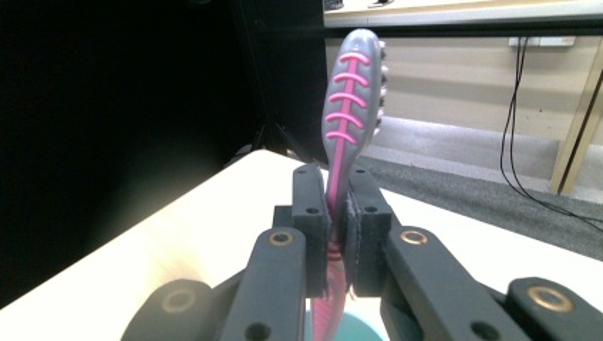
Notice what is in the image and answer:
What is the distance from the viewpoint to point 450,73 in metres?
1.291

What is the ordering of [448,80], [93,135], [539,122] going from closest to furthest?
[93,135] → [539,122] → [448,80]

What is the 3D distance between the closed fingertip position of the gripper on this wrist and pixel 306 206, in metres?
0.030

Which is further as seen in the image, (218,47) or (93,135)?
(218,47)

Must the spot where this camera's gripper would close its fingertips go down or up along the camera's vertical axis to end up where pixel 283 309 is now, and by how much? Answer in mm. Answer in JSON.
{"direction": "down", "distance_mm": 16}

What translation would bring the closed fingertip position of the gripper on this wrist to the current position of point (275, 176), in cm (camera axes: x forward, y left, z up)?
(41.4, 5.3, -0.5)

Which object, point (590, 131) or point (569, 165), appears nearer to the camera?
point (590, 131)

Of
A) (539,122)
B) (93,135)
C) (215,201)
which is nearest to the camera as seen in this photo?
(215,201)

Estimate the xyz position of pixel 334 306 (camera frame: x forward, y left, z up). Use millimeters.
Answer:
(97, -11, -43)

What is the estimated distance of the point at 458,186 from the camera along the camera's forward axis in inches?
57.10

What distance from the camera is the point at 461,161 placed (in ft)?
5.137

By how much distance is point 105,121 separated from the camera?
107.8 cm

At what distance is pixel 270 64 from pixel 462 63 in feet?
2.676

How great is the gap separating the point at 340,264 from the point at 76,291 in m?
0.434

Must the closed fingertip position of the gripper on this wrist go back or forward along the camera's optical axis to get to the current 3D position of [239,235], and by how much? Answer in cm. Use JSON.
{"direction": "forward", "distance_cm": 30.9}

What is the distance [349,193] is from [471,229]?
333 mm

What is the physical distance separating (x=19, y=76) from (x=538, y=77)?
168.0 cm

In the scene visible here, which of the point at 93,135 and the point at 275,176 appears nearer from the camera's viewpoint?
the point at 275,176

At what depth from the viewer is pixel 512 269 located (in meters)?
0.309

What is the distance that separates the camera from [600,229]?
1.113 m

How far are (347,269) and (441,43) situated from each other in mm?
1403

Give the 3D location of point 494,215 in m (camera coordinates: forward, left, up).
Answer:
(1.263, -0.795, -0.186)

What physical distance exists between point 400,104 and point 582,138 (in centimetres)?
70.5

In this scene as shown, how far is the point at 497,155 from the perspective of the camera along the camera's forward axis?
1.529 metres

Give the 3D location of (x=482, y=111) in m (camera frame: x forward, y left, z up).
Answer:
(1.284, -0.760, 0.245)

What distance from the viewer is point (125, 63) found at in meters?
1.090

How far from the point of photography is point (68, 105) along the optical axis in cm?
98.6
